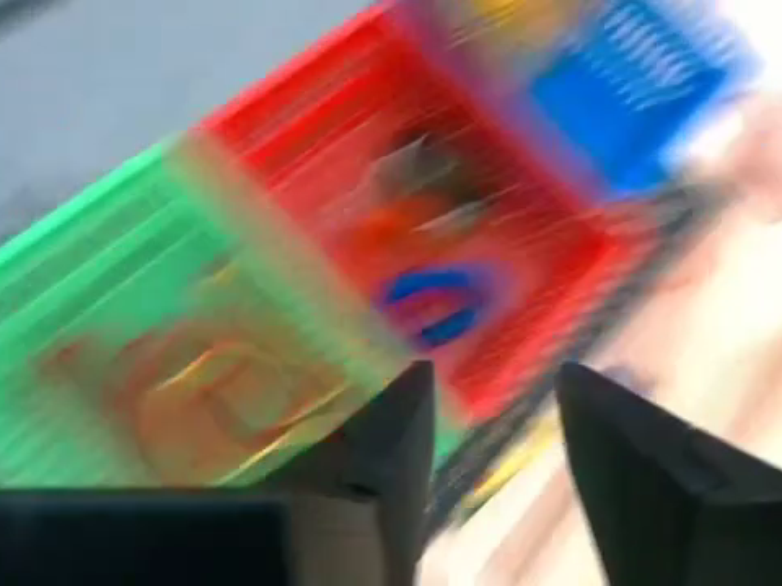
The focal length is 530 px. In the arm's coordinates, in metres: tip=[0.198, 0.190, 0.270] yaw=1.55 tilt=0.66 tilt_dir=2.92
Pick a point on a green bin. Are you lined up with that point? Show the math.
Green bin: pixel (75, 327)
Where the gripper would land if lowered straight down: (446, 419)
Gap right in the image ≈ -0.147 m
Gap up in the image ≈ 0.038 m
Image right, in the arm's axes = (cos(yaw), sin(yaw)) = (cos(1.55), sin(1.55)) = (0.021, 1.000)
Image up, in the arm's axes = (-sin(yaw), cos(yaw)) = (-1.000, 0.021)
Move = gap right × image right + gap up × image up = -0.147 × (0.021, 1.000) + 0.038 × (-1.000, 0.021) = (-0.041, -0.146) m
Goal = tip + move = (0.198, 0.190) + (-0.041, -0.146) = (0.157, 0.044) m
Length of the move = √((-0.041)² + (-0.146)²) = 0.152 m
Lined up (within 0.02 m)? 0.152 ≥ 0.02, so no
